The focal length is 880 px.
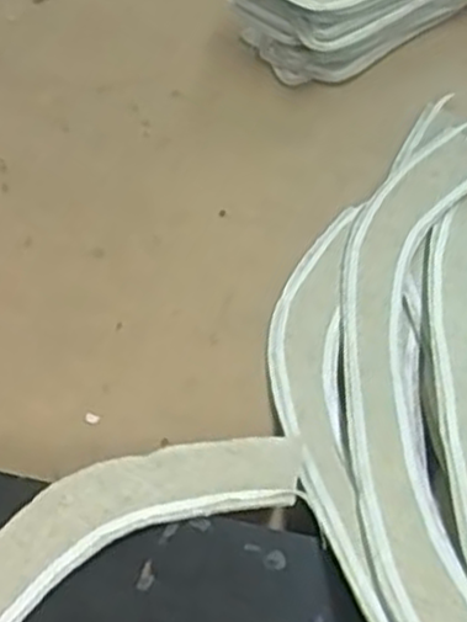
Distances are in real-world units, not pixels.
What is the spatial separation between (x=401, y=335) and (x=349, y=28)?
14.3cm

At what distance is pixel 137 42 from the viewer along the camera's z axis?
1.313 ft

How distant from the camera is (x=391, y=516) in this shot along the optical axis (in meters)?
0.23

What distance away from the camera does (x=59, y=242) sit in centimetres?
32.7

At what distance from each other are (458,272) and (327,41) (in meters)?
0.12

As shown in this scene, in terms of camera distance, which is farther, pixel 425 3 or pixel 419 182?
pixel 425 3

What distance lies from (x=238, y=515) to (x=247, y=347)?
0.236 feet

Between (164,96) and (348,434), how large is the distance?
183 millimetres

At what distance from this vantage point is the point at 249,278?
0.31 m

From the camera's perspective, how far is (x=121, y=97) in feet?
1.23

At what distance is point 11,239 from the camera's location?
1.084 feet

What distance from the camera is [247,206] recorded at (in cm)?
33.6

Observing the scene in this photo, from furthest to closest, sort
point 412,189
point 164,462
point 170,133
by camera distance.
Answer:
point 170,133
point 412,189
point 164,462

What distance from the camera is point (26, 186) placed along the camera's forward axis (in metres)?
0.34

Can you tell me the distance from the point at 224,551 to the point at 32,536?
0.05 meters

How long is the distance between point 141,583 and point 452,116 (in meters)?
0.22

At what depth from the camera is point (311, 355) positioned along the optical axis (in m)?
0.29

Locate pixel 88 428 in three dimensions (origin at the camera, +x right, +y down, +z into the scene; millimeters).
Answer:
(-45, 35, 278)

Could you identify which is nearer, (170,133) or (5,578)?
(5,578)

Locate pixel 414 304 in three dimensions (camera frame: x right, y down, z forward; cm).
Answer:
(6.1, -0.2, 29.9)

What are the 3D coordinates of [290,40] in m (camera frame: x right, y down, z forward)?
(0.024, -0.117, 0.370)

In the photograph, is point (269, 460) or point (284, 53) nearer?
point (269, 460)

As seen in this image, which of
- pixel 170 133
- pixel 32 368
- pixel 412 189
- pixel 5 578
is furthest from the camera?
pixel 170 133
